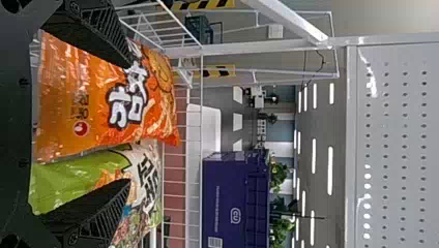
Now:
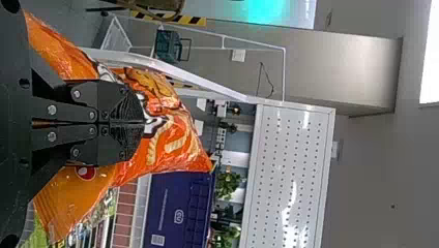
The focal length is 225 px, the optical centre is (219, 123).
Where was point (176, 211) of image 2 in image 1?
[232, 210]
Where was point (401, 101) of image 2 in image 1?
out of view
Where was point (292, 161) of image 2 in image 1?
[419, 127]
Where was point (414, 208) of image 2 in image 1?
out of view
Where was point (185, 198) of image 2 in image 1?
[241, 195]
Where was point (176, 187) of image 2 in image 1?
[229, 183]
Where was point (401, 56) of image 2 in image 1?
out of view
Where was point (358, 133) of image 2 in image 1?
hidden
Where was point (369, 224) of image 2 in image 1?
out of view
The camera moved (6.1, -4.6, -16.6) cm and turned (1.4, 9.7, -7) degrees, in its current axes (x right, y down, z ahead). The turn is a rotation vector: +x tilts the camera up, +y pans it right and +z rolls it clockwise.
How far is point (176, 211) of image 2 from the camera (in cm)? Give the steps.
Match in image 1: (232, 210)
Lens distortion: small
With the camera's turn undone = (232, 210) rotated by (-1.4, -9.7, 7) degrees = (183, 216)
Shift in x = 183 - 176 = 7 px, too small to triangulate
Depth ~ 117.8 cm
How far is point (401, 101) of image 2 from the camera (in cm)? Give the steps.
Match in image 1: out of view, so can't triangulate
Depth ~ 204.7 cm
